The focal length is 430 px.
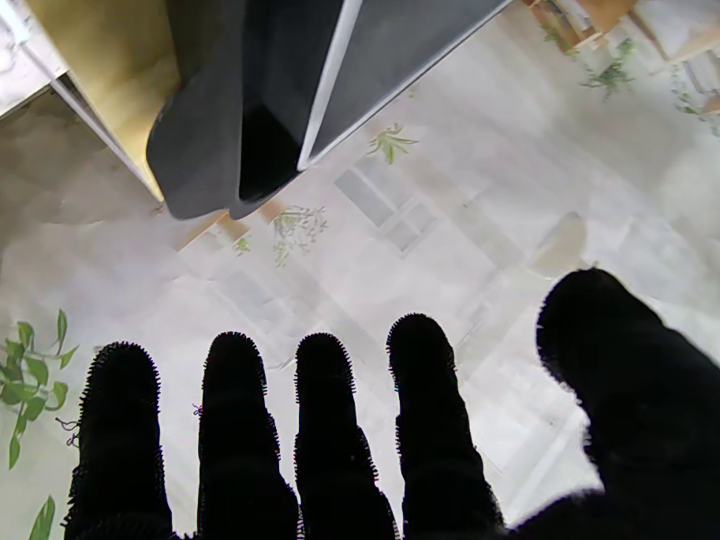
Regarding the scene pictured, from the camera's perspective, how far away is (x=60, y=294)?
0.536 meters

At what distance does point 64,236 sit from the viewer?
0.552 m

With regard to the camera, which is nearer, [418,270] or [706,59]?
[418,270]

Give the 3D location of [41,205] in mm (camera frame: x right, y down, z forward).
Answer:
(-422, -86, 556)

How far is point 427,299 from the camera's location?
24.70 inches

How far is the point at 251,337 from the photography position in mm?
568

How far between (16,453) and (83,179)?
13.90 inches

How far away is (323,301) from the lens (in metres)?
0.597

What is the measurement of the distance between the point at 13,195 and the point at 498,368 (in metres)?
0.705

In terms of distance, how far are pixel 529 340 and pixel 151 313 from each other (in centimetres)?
53.6

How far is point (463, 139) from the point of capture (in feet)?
2.345

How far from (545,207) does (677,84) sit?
1.637 feet

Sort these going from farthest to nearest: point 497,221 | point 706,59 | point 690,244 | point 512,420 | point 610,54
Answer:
point 706,59 → point 610,54 → point 690,244 → point 497,221 → point 512,420

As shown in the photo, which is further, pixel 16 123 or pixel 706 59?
pixel 706 59

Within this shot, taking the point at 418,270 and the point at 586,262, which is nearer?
the point at 418,270

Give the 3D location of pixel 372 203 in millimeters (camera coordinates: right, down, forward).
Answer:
(18, -98, 642)

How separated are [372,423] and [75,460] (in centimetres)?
36.7

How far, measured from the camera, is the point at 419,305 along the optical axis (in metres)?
0.624

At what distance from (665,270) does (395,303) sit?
1.621ft

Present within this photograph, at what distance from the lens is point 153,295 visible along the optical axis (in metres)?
0.555

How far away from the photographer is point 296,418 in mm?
558

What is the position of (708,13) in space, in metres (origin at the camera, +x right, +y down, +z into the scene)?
(0.755, -0.555, 0.955)

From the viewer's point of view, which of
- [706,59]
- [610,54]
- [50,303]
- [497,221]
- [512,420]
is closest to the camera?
[50,303]
